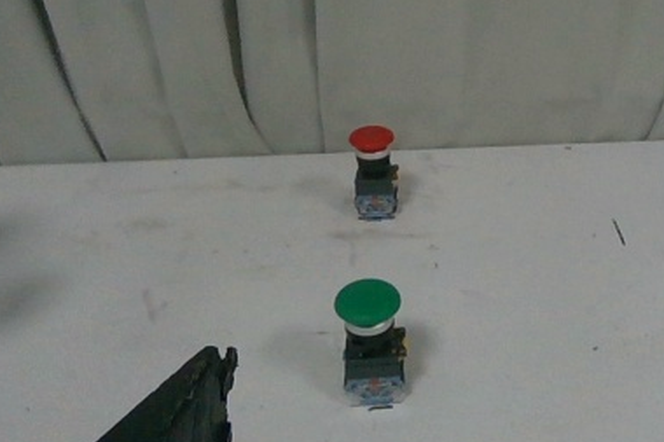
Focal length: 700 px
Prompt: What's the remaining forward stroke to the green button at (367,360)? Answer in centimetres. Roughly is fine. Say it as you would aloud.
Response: twenty-three centimetres

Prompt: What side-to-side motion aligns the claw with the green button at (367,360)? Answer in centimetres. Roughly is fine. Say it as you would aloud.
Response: left by four centimetres

